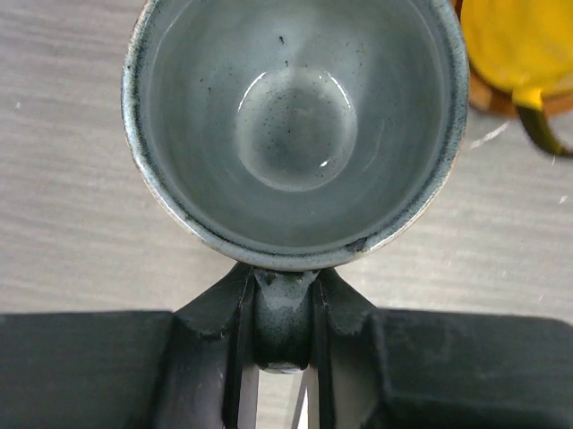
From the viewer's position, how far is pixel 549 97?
189mm

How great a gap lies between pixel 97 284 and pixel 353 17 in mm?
216

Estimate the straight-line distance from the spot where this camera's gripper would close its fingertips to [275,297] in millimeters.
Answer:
56

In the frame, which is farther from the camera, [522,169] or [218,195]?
[522,169]

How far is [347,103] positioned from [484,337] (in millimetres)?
99

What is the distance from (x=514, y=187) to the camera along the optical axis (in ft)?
0.691

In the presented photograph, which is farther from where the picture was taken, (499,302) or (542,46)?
(499,302)

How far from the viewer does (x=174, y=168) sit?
93mm

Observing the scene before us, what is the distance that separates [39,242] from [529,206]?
1.012 ft

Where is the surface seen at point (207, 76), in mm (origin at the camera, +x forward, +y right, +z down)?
(106, -24, -43)

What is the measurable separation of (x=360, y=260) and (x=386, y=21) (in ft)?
0.493

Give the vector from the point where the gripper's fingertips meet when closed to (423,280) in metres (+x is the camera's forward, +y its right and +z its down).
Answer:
(0.072, 0.089, 0.024)

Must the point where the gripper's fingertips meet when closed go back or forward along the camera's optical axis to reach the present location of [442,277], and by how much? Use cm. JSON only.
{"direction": "forward", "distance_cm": 7.1}

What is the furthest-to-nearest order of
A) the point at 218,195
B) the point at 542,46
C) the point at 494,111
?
the point at 494,111
the point at 542,46
the point at 218,195

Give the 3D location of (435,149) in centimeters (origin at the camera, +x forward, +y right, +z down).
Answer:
(8.4, 3.6, -1.6)

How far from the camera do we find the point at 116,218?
0.219 meters

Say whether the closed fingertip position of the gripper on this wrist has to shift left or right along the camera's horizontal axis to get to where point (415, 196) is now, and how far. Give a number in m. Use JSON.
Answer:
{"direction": "right", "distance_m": 0.032}

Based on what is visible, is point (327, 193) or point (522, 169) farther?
point (522, 169)

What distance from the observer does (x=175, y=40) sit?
3.67 inches

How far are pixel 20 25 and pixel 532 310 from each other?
35.8 cm

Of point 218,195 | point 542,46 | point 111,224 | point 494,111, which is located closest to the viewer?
point 218,195

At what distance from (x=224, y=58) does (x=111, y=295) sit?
0.183 metres

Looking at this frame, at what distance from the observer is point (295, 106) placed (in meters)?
0.121

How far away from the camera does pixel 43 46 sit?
20.3cm

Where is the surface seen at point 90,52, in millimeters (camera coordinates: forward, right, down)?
(203, -115, -96)

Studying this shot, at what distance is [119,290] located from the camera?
0.743 feet

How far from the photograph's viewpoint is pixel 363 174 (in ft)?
0.360
